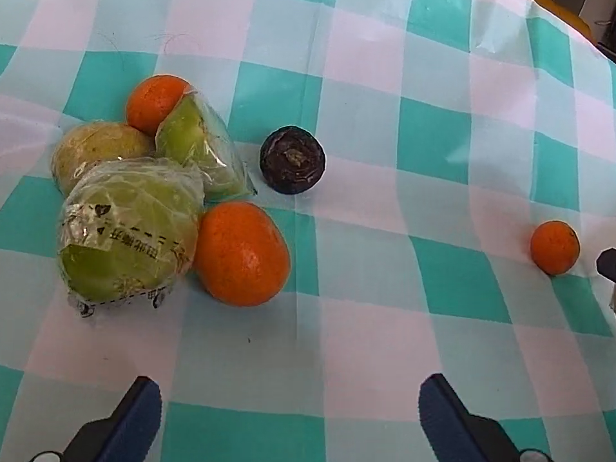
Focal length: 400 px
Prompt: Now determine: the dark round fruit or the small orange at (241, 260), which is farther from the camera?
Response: the dark round fruit

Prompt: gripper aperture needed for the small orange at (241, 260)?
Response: about 35mm

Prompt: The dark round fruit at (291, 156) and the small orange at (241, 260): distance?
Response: about 97mm

